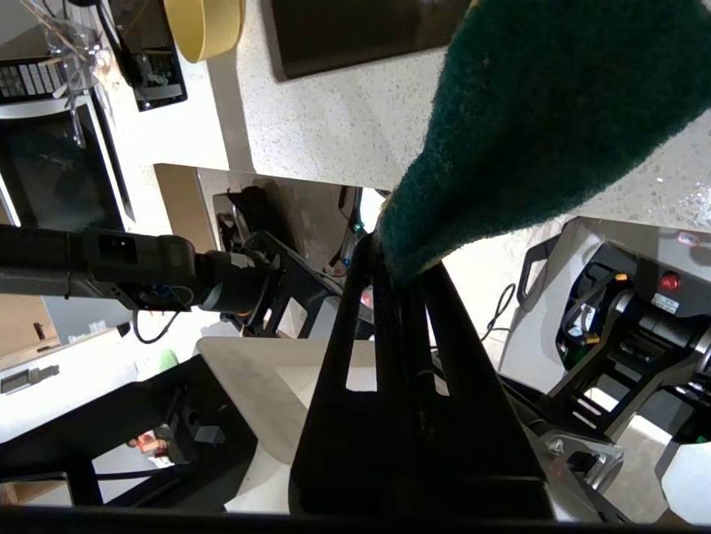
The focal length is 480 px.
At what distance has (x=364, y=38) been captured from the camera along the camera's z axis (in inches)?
14.94

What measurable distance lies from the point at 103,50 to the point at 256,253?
69.5 cm

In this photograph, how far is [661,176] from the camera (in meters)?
0.226

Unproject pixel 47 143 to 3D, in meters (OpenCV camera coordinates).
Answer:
(-0.803, -0.321, 1.225)

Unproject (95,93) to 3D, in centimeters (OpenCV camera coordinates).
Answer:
(-67.9, -45.4, 123.4)

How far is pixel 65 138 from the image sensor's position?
124.5 cm

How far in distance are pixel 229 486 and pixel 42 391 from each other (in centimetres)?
340.5

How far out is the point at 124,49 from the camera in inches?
36.37

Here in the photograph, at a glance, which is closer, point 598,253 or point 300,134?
point 300,134

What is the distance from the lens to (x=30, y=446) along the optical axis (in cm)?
27.9

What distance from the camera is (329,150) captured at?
1.490 feet

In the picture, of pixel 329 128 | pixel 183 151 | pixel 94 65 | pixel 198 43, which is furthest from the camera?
pixel 94 65

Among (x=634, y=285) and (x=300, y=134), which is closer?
(x=300, y=134)

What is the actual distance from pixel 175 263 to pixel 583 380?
769mm

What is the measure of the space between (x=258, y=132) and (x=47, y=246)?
0.264m

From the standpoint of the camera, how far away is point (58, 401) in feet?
9.876

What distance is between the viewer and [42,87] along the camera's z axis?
1.152 metres

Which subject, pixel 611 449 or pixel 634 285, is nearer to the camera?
pixel 611 449

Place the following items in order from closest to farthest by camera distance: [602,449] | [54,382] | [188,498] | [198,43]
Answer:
[188,498] → [198,43] → [602,449] → [54,382]

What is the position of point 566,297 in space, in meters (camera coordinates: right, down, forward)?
(0.449, 0.064, 1.021)

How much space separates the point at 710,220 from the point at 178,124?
0.786m

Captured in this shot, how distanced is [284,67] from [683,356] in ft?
2.796

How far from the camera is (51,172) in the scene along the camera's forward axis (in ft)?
4.139
